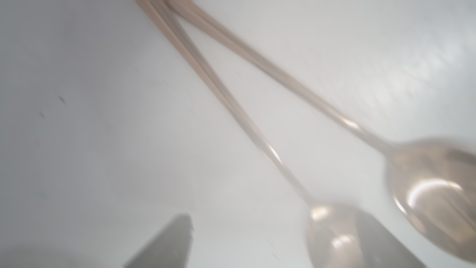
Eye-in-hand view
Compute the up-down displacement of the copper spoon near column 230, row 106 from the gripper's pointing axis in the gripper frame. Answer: 5.0 centimetres up
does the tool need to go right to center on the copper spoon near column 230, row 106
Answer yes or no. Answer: no
